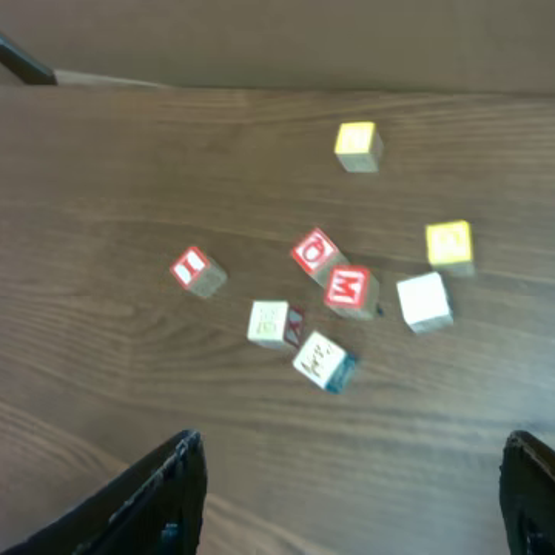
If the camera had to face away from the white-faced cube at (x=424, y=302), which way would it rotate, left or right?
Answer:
left
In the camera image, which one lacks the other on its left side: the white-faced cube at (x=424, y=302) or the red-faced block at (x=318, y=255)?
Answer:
the red-faced block
